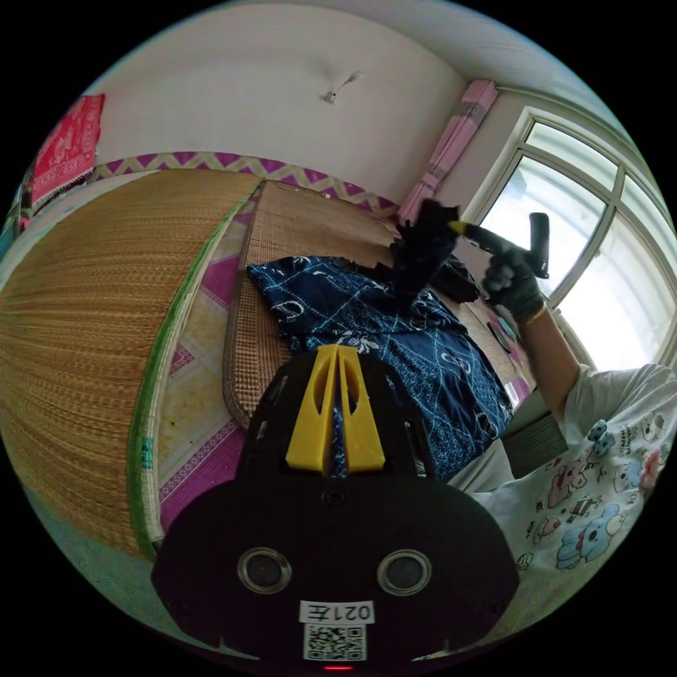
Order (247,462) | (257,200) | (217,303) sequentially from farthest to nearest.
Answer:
(257,200) > (217,303) > (247,462)

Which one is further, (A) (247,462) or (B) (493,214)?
(B) (493,214)

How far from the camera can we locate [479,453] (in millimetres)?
362

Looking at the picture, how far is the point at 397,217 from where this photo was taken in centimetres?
230.3

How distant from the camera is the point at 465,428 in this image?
37.4 cm

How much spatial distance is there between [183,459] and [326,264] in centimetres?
58.6

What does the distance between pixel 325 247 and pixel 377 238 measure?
23.05 inches

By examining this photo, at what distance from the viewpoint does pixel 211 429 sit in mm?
215

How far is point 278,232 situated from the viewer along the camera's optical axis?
2.106 feet

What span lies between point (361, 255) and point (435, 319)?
41.1 centimetres

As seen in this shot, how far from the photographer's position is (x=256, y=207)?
0.771 m

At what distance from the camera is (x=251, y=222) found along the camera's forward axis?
617 mm

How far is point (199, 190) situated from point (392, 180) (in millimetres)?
2184

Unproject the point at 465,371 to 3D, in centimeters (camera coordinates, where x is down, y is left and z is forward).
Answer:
(7.5, -34.0, 47.7)

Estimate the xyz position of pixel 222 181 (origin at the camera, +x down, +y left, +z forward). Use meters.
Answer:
(-1.171, 0.855, 0.986)

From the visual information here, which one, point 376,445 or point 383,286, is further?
point 383,286

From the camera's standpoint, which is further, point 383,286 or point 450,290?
point 450,290

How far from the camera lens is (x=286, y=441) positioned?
2.65 inches

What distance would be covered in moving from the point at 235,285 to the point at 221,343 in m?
0.151

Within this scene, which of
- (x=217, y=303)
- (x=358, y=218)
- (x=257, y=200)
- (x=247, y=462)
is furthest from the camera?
(x=358, y=218)

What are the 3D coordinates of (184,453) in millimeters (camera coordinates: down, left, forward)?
(137, 196, 179)

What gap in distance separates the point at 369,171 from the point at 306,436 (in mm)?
2707

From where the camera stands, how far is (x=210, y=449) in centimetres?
19.9
